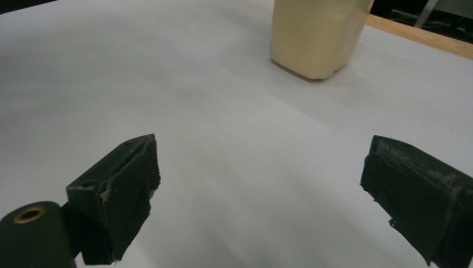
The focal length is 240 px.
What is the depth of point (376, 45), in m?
0.332
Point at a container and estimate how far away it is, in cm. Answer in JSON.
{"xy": [318, 36], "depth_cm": 23.2}
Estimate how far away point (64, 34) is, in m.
0.352
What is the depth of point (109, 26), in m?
0.368
